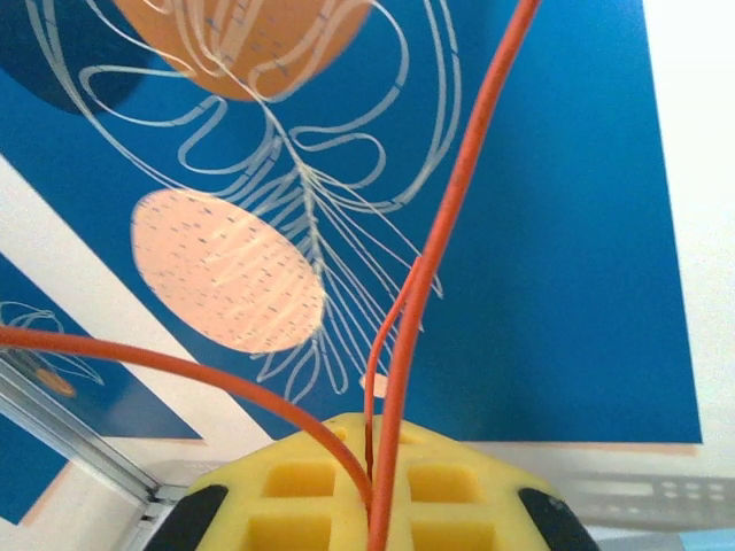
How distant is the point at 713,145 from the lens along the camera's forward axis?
7.68 inches

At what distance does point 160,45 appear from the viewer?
9.65 inches

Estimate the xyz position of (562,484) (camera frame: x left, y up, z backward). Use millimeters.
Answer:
(-182, -194, -414)

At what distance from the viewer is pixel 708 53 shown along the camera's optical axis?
0.18 metres

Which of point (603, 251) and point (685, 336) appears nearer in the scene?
point (603, 251)

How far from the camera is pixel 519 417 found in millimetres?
366

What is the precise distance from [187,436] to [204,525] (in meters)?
0.62

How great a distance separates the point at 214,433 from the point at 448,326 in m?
0.39

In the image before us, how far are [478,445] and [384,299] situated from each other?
0.624ft

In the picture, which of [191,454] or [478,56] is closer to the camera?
[478,56]

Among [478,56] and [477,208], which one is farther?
[477,208]

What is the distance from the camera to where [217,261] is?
0.35 m

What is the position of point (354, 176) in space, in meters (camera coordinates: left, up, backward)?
(0.006, 0.058, -0.263)

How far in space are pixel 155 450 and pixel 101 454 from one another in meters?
0.13

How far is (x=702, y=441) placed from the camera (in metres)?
0.32

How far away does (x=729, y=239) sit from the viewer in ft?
0.72

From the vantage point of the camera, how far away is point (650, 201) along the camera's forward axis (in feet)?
0.72
